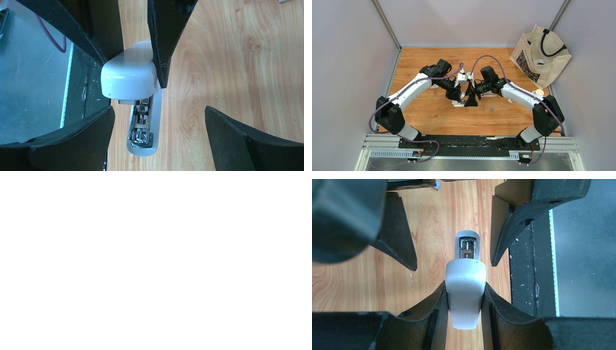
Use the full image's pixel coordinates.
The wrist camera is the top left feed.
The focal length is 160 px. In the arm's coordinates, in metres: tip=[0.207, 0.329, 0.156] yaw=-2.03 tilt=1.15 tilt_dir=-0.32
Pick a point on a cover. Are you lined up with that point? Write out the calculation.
Cover: pixel (129, 78)
Spot straight below the gripper: (153, 109)
Error right in the image ≈ 0.015 m (measured in the arm's xy plane; from this camera angle, the point appears left of the landing spot)
Error up in the image ≈ 0.006 m
Image right, in the arm's axes = (cos(yaw), sin(yaw)) = (cos(-2.03), sin(-2.03)) = (-0.443, -0.896)
Image up, in the arm's axes = (-sin(yaw), cos(yaw)) = (0.896, -0.443)
Move = error right × image right + error up × image up = 0.015 × (-0.443, -0.896) + 0.006 × (0.896, -0.443) = (-0.001, -0.016) m
New position = tip + move = (0.207, 0.329) + (-0.001, -0.016) = (0.206, 0.313) m
Length of the move = √((-0.001)² + (-0.016)²) = 0.016 m
Lined up (within 0.02 m)? 0.016 < 0.02, so yes
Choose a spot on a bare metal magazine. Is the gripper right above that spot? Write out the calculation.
Bare metal magazine: pixel (141, 127)
Spot straight below the gripper: (153, 109)
Error right in the image ≈ 0.000 m
Error up in the image ≈ -0.016 m
Image right, in the arm's axes = (cos(yaw), sin(yaw)) = (cos(-2.03), sin(-2.03)) = (-0.443, -0.896)
Image up, in the arm's axes = (-sin(yaw), cos(yaw)) = (0.896, -0.443)
Move = error right × image right + error up × image up = 0.000 × (-0.443, -0.896) + (-0.016) × (0.896, -0.443) = (-0.014, 0.007) m
New position = tip + move = (0.207, 0.329) + (-0.014, 0.007) = (0.193, 0.336) m
Length of the move = √((-0.014)² + 0.007²) = 0.016 m
Lined up (within 0.02 m)? 0.016 < 0.02, so yes
